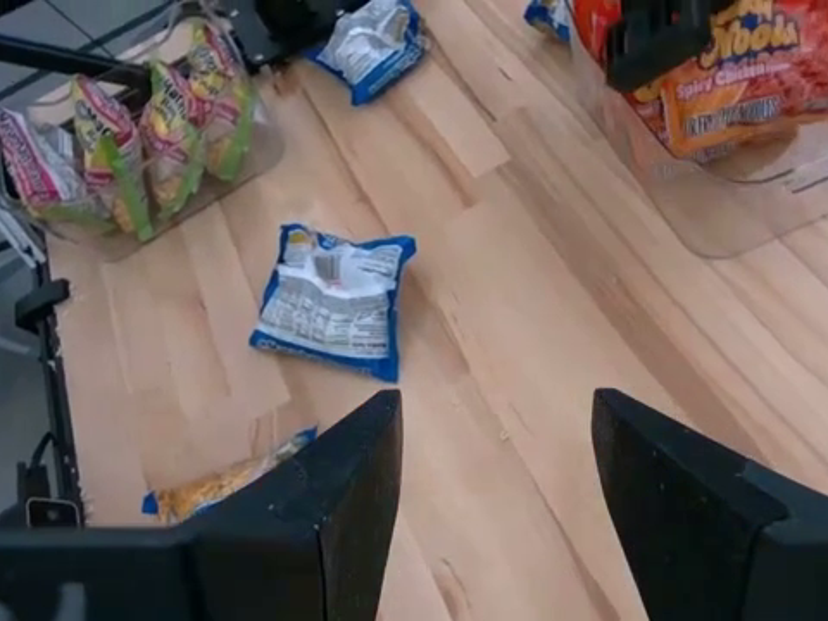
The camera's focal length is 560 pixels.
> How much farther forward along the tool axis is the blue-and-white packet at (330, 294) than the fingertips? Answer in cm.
33.1 cm
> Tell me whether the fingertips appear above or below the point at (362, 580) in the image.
above
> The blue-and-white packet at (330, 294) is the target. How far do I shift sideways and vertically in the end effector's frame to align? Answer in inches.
left: 4.3 in / down: 3.4 in
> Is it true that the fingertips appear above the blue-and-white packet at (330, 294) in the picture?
no
